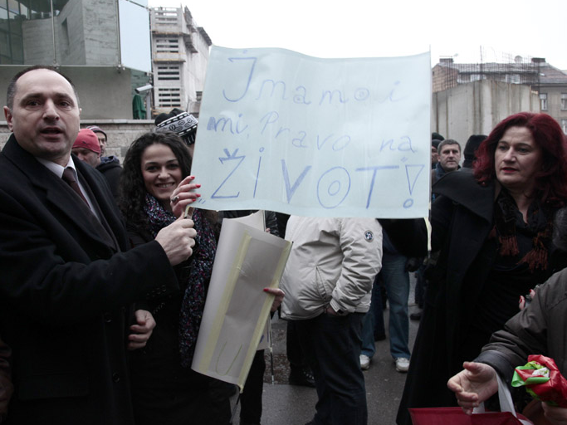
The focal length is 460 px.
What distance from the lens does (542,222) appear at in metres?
2.22

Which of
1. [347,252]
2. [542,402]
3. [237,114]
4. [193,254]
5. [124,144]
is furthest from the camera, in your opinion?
[124,144]

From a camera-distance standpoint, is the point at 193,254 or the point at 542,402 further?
the point at 193,254

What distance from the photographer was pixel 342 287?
108 inches

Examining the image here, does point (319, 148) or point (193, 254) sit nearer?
point (319, 148)

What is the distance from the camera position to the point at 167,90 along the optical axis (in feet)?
164

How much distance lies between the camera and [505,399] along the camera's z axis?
1493 millimetres

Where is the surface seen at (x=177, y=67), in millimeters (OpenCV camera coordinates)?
(-11809, -16075, 50750)

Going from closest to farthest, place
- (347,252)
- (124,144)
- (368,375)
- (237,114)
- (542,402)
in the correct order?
1. (542,402)
2. (237,114)
3. (347,252)
4. (368,375)
5. (124,144)

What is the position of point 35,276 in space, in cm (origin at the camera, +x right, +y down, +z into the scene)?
(-71, 18, 129)

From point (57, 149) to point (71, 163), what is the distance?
14 centimetres

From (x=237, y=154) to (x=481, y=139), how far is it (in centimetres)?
386

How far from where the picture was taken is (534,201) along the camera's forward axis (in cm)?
231

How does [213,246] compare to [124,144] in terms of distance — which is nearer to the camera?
[213,246]

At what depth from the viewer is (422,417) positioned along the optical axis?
1.50 meters

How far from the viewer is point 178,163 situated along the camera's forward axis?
221cm

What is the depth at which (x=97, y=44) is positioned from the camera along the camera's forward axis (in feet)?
31.2

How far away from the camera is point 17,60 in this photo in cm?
914

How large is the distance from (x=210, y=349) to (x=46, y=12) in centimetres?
981

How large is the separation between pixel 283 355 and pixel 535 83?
2203 centimetres

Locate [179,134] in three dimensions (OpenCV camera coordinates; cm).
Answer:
(-70, -53, 310)

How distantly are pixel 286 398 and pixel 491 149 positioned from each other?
2.65 metres

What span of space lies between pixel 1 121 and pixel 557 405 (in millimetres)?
10382
